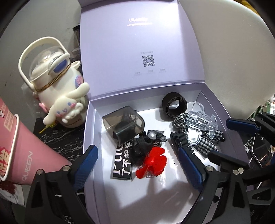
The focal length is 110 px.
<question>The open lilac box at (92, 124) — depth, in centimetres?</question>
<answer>Its depth is about 16.0 centimetres.</answer>
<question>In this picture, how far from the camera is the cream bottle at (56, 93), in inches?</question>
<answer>I'd say 4.8 inches.</answer>
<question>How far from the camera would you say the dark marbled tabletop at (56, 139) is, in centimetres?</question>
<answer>That's 19.2 centimetres.</answer>
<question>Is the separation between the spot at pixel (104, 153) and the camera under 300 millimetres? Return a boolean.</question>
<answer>True</answer>
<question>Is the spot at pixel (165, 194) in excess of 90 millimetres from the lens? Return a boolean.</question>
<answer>True</answer>
